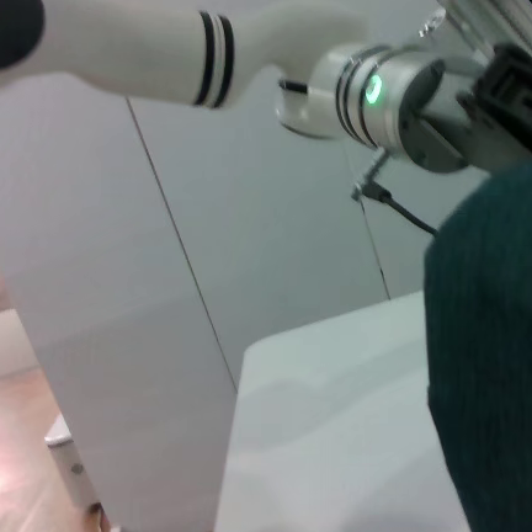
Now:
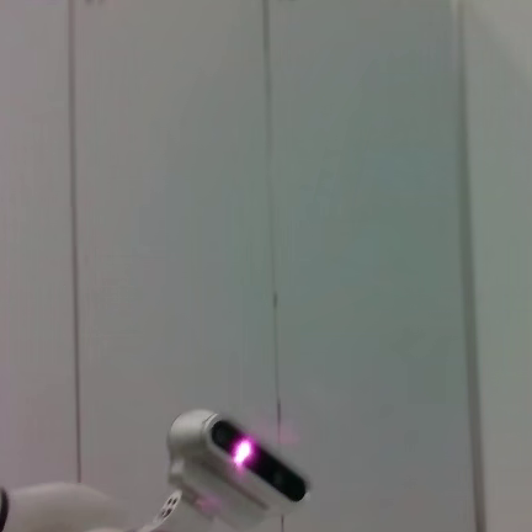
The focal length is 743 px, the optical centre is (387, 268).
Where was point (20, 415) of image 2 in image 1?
[90, 155]
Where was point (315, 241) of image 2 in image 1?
out of view
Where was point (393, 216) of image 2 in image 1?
out of view
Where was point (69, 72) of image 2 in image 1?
out of view
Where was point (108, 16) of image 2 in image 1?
out of view
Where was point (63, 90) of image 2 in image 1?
out of view
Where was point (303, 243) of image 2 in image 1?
out of view
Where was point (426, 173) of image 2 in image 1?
out of view
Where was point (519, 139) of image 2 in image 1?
out of view
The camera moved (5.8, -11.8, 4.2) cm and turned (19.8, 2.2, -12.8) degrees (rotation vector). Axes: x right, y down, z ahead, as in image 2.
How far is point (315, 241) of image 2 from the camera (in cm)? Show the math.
In image 1: out of view, so can't triangulate
Depth ≈ 142.5 cm
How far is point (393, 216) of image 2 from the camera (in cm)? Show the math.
In image 1: out of view, so can't triangulate
Depth ≈ 142.9 cm
